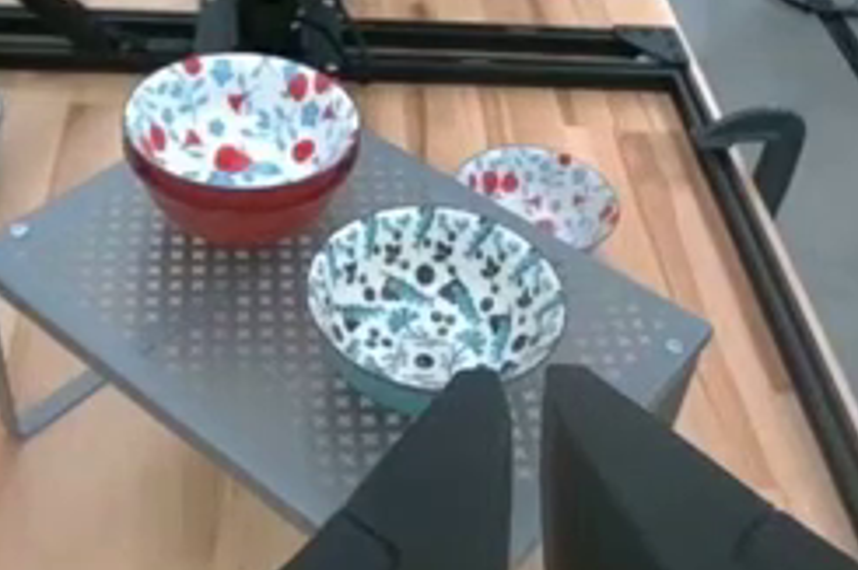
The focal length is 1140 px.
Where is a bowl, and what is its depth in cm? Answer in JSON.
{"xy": [436, 288], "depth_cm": 56.7}
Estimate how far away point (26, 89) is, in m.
0.94
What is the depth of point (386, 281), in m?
0.56
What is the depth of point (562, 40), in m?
1.06
